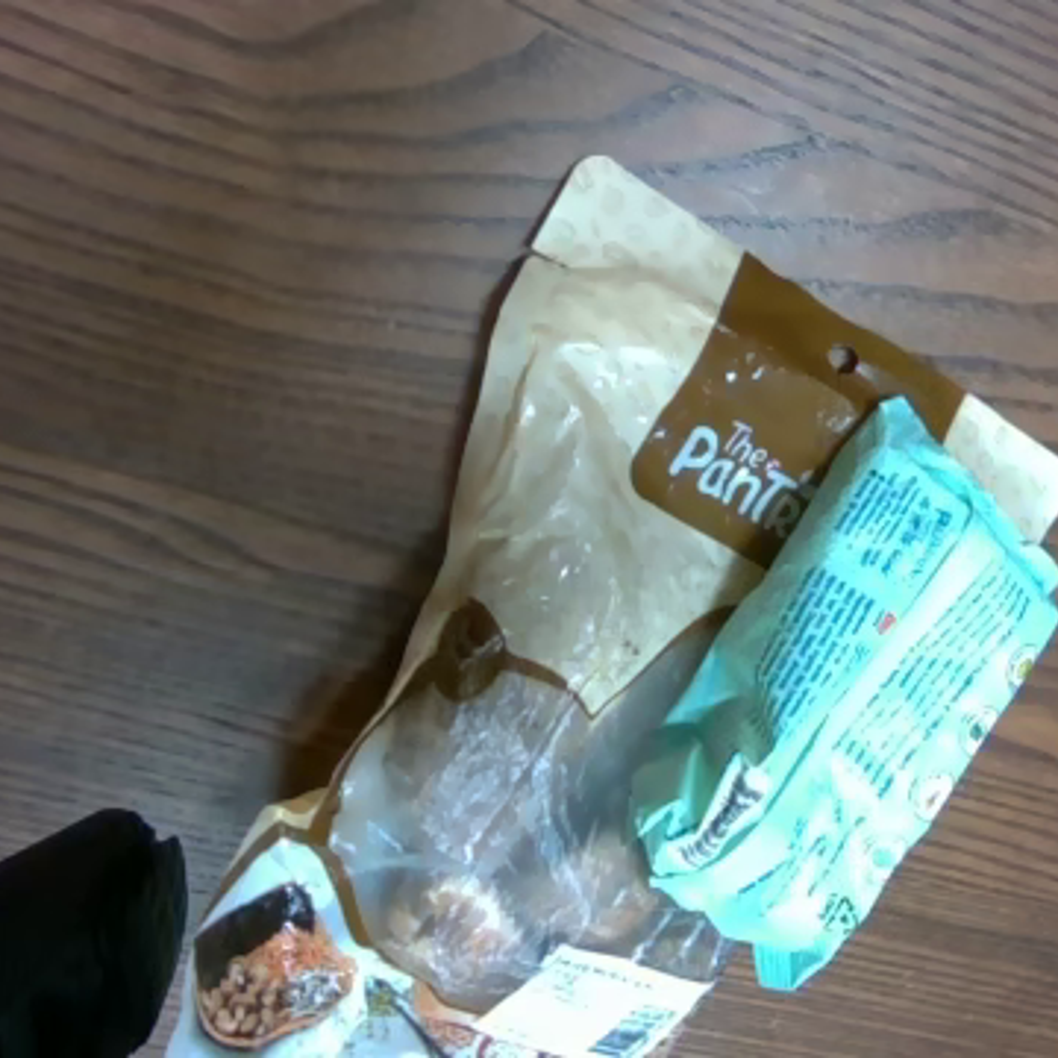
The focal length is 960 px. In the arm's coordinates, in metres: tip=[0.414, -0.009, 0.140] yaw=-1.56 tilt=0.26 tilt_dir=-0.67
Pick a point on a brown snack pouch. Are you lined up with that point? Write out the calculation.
Brown snack pouch: pixel (683, 383)
Spot straight below the gripper: (530, 551)
Error right in the image ≈ 0.035 m
Error up in the image ≈ 0.035 m
Image right, in the arm's axes = (cos(yaw), sin(yaw)) = (cos(-1.56), sin(-1.56)) = (0.011, -1.000)
Image up, in the arm's axes = (-sin(yaw), cos(yaw)) = (1.000, 0.011)
Move = error right * image right + error up * image up = 0.035 * (0.011, -1.000) + 0.035 * (1.000, 0.011) = (0.035, -0.035) m
Goal = tip + move = (0.414, -0.009) + (0.035, -0.035) = (0.449, -0.044) m
Length of the move = sqrt(0.035^2 + (-0.035)^2) = 0.049 m
Lined up (within 0.02 m)? 0.049 >= 0.02, so no
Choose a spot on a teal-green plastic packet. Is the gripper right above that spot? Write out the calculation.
Teal-green plastic packet: pixel (891, 630)
Spot straight below the gripper: (530, 551)
Error right in the image ≈ 0.080 m
Error up in the image ≈ -0.019 m
Image right, in the arm's axes = (cos(yaw), sin(yaw)) = (cos(-1.56), sin(-1.56)) = (0.011, -1.000)
Image up, in the arm's axes = (-sin(yaw), cos(yaw)) = (1.000, 0.011)
Move = error right * image right + error up * image up = 0.080 * (0.011, -1.000) + (-0.019) * (1.000, 0.011) = (-0.018, -0.080) m
Goal = tip + move = (0.414, -0.009) + (-0.018, -0.080) = (0.396, -0.089) m
Length of the move = sqrt((-0.018)^2 + (-0.080)^2) = 0.082 m
Lined up (within 0.02 m)? 0.082 >= 0.02, so no
